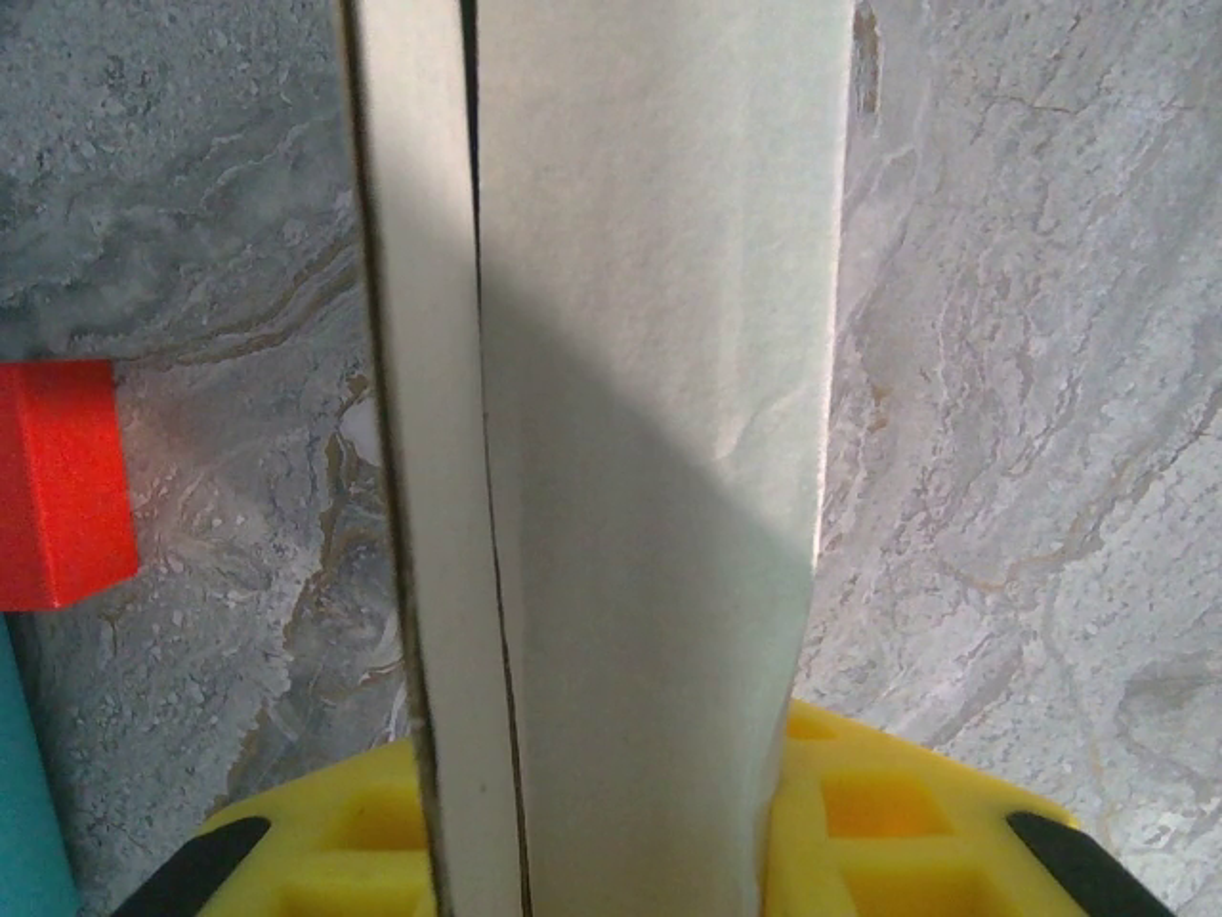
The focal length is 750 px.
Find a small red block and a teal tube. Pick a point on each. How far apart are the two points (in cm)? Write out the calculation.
Small red block: at (65, 511), depth ≈ 18.3 cm
Teal tube: at (35, 877), depth ≈ 20.7 cm
Gap in the image plane ≈ 10.7 cm
Depth gap = 20.7 − 18.3 = 2.4 cm
Straight-line distance = √(gap in the image plane² + depth gap²) = √(10.7² + 2.4²) = 11.0 cm
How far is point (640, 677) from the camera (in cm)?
6.2
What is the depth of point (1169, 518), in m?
0.182
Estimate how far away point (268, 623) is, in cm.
20.8
